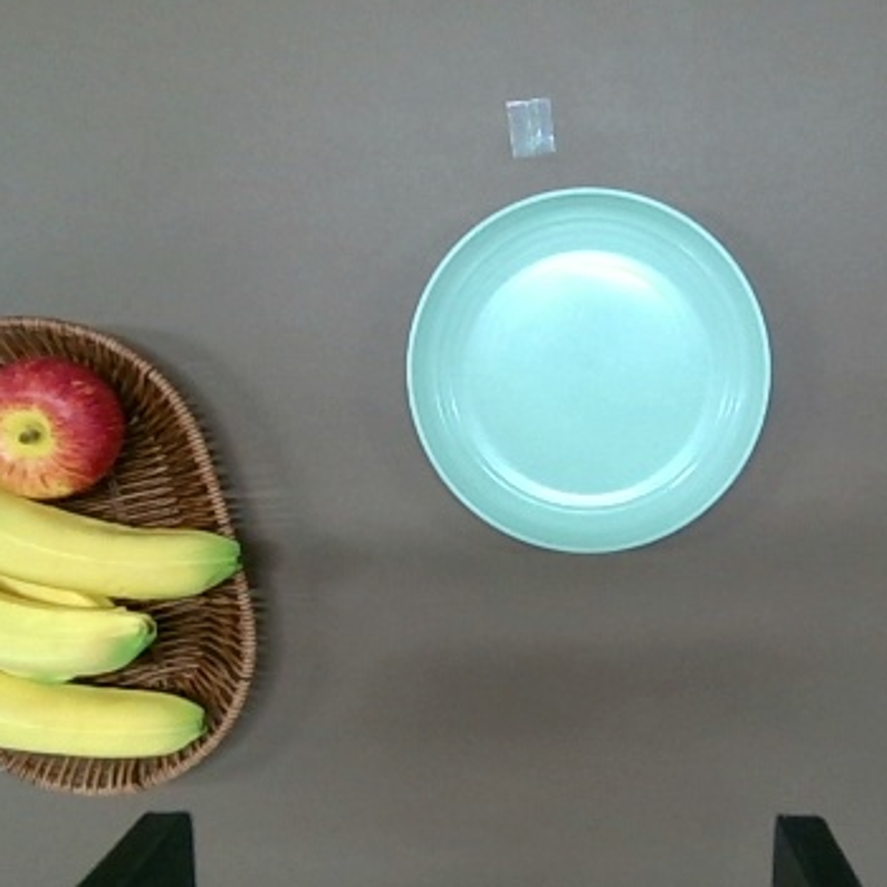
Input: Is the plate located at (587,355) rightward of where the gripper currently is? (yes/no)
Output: Yes.
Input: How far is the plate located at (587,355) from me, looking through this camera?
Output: 55.0 centimetres.
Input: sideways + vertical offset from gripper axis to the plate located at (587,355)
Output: 3.1 centimetres right and 9.0 centimetres up.
